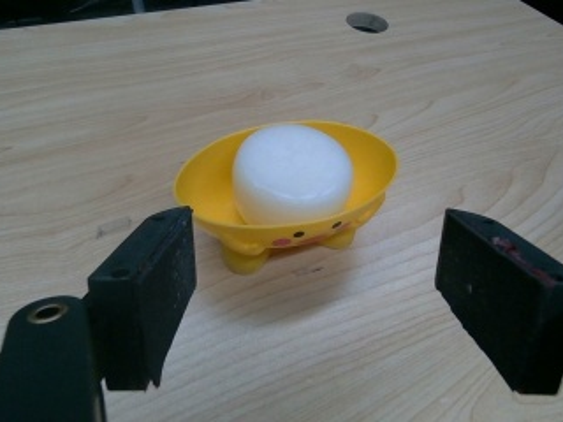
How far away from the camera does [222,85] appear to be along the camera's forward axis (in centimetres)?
34.3

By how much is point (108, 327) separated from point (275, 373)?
14.5 cm

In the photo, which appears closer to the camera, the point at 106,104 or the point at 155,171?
the point at 155,171

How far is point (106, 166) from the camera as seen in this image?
0.891 feet

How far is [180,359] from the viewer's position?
0.642ft

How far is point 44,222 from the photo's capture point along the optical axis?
0.24m

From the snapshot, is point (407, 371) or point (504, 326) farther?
point (407, 371)

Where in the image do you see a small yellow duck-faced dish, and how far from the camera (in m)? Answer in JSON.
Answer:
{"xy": [206, 180], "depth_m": 0.215}

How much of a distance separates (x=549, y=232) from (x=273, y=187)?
21.2cm

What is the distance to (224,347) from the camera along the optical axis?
0.20 meters

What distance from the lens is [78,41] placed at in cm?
36.5

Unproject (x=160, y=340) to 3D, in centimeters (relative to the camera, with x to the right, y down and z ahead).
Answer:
(-2.5, 2.6, 7.7)

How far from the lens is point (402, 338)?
0.701 feet

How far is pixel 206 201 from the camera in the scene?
0.697 feet

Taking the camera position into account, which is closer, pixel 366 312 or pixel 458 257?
pixel 458 257

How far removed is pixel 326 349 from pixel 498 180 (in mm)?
200

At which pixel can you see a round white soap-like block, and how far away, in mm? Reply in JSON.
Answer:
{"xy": [291, 173], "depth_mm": 194}

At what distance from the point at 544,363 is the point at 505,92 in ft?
1.26

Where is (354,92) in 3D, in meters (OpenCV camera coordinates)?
(0.068, -0.111, 0.355)
